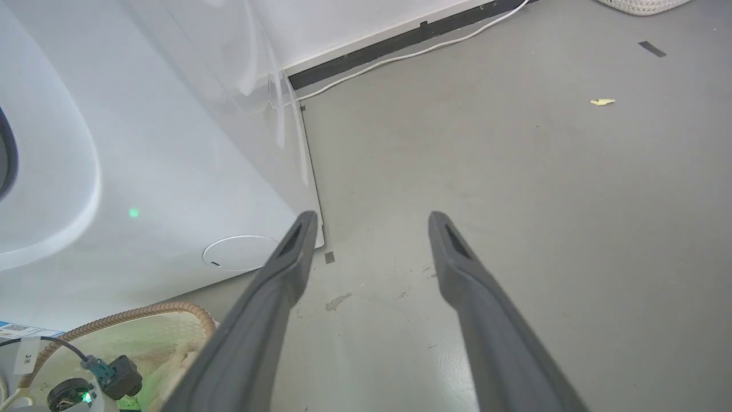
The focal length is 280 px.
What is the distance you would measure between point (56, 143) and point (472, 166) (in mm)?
568

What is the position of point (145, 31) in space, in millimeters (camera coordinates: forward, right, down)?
(182, -147, -116)

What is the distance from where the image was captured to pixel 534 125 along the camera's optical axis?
548 mm

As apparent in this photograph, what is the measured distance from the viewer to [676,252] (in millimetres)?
373

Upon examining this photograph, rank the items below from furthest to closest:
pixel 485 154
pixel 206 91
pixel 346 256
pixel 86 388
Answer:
pixel 485 154
pixel 346 256
pixel 86 388
pixel 206 91

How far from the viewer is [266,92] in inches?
17.56

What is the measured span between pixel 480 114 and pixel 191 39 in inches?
21.13

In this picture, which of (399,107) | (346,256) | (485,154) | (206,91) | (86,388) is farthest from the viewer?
(399,107)

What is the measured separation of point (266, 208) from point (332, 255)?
183 mm

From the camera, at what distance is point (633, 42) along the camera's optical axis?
0.600 meters

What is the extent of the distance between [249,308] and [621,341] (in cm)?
47.1

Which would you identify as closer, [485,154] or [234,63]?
[234,63]

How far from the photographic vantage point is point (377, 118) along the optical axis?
2.171ft

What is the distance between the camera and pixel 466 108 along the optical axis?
612 millimetres

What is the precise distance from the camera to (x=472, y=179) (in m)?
0.518

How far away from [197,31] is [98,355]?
1.536 ft

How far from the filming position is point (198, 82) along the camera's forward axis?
0.229 metres

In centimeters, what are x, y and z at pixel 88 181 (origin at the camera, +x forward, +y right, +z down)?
(27.6, -28.0, -2.3)

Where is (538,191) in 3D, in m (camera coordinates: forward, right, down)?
(0.476, 0.300, -0.020)

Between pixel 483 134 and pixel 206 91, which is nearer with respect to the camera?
pixel 206 91

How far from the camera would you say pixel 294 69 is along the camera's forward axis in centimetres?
76.0

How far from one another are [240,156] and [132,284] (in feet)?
1.057

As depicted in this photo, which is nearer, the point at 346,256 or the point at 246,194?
the point at 246,194
